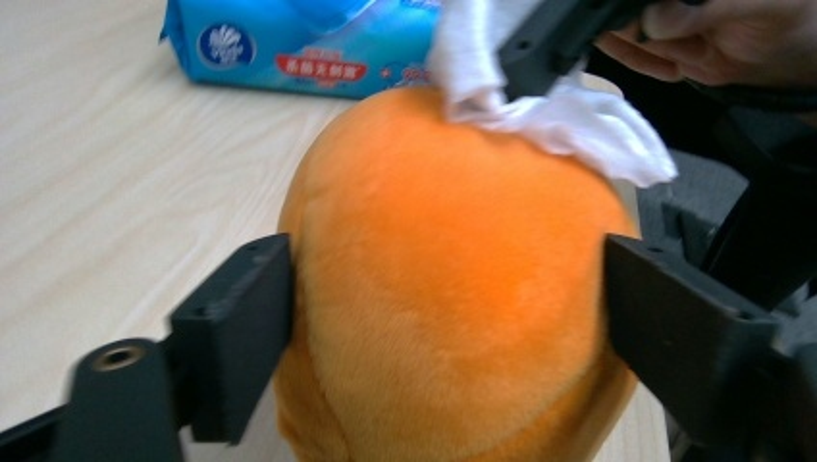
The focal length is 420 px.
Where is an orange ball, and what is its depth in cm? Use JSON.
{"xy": [453, 268], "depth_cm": 7.9}
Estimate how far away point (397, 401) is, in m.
0.076
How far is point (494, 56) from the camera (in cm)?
10.6
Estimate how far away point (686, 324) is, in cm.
7.1
